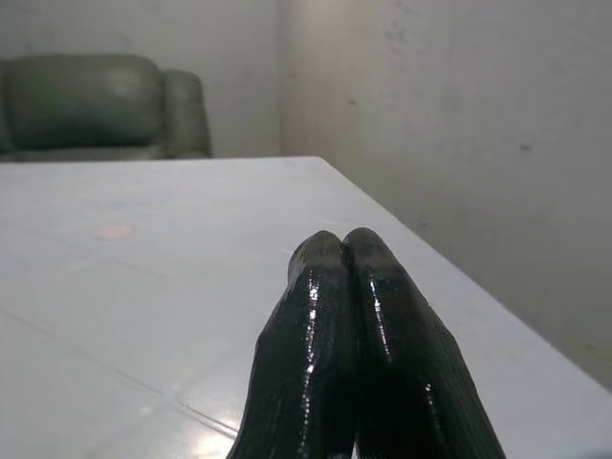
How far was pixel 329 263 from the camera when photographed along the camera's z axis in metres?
0.077

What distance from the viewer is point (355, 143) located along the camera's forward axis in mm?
1007

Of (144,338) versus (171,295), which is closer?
(144,338)

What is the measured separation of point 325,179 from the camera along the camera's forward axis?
0.777 m

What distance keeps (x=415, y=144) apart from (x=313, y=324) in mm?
775

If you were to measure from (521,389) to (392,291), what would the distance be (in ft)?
0.781

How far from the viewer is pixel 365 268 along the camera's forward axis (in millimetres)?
77

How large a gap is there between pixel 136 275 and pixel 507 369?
32.8cm

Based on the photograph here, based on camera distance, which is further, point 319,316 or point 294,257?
point 294,257

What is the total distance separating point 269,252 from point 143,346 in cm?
17.0

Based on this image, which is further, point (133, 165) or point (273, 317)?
point (133, 165)

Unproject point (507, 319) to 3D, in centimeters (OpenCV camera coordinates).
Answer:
(16.5, 7.6, 31.5)

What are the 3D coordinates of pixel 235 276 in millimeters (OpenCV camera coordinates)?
(-66, 49, 376)

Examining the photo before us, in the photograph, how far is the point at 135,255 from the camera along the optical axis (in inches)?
16.48

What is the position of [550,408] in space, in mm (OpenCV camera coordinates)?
(150, 111, 237)

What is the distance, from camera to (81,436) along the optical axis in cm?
21.5

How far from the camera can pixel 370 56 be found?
0.884 m

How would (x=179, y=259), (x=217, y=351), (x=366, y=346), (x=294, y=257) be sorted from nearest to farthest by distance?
(x=366, y=346) → (x=294, y=257) → (x=217, y=351) → (x=179, y=259)

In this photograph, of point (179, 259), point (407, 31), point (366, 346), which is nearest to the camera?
point (366, 346)

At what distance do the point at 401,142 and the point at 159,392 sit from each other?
70.1cm

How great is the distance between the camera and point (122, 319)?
31.4 cm

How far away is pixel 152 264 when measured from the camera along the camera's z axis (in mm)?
401

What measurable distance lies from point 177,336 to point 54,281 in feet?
0.535
